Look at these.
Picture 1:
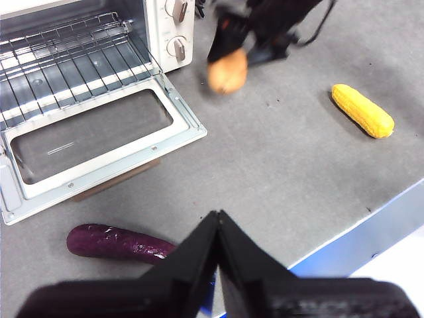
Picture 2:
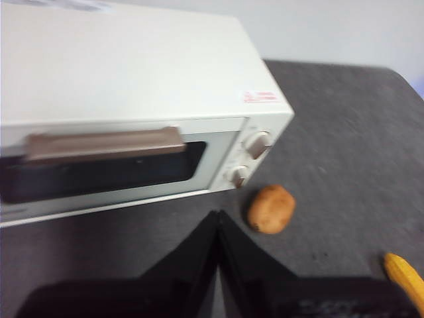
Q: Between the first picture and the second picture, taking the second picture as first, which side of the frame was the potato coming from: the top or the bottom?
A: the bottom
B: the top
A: A: the bottom
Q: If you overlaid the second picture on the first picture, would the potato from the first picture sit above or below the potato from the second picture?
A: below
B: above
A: B: above
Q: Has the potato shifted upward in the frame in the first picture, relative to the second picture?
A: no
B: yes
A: B: yes
